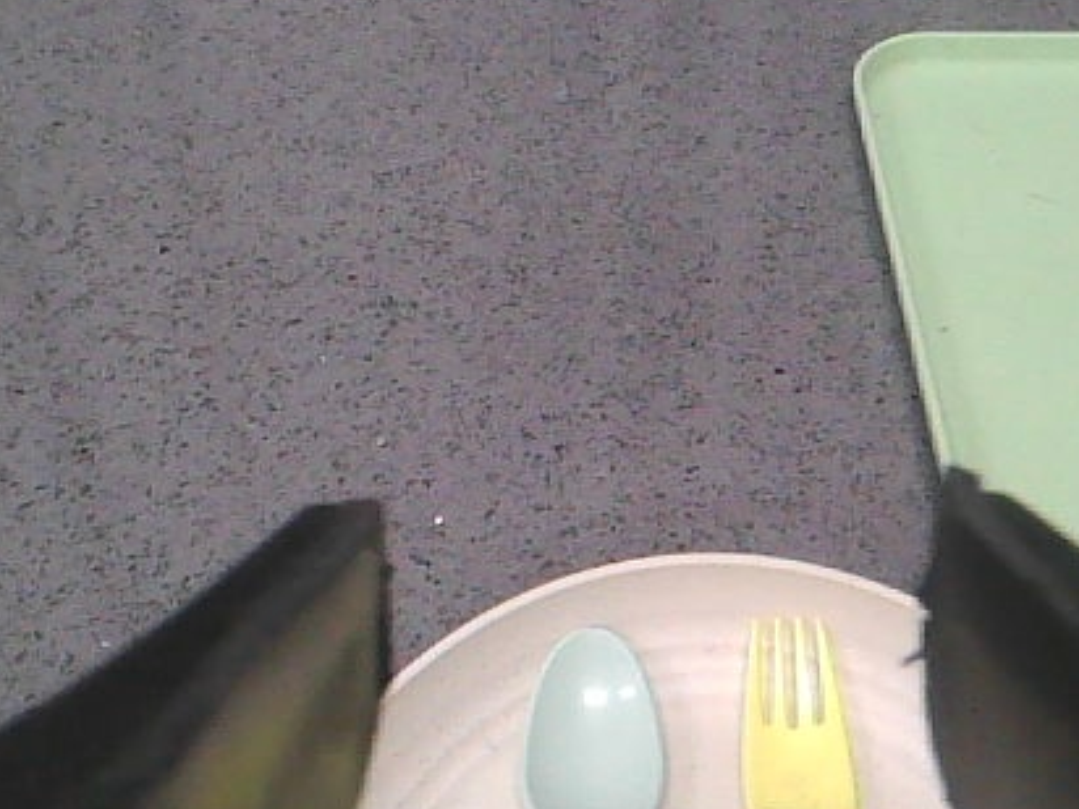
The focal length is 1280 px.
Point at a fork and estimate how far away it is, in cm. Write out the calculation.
Position in the image: (797, 757)
Opposite edges: (745, 799), (854, 785)
Apparent size = √((854 − 745)² + (799 − 785)²) = 110 px
True size ≈ 2.5 cm
Depth = focal length × true size / apparent size = 1280 × 2.5 / 110 = 29.1 cm
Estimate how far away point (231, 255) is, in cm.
42.2
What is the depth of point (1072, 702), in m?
0.087
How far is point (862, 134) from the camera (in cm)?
45.8
